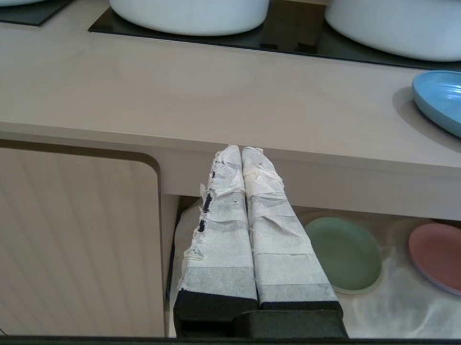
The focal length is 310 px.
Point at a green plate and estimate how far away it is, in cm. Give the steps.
Location: (345, 246)
Edges: (330, 217), (367, 290)
Size in pixels = √((367 − 330)² + (290 − 217)²) = 82 px
True size ≈ 19.4 cm
Depth = focal length × true size / size in pixels = 310 × 19.4 / 82 = 73.3 cm
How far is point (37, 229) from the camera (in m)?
0.471
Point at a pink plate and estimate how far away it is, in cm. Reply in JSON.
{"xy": [456, 261], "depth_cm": 77.7}
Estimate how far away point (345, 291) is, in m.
0.691
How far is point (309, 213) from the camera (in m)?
0.850
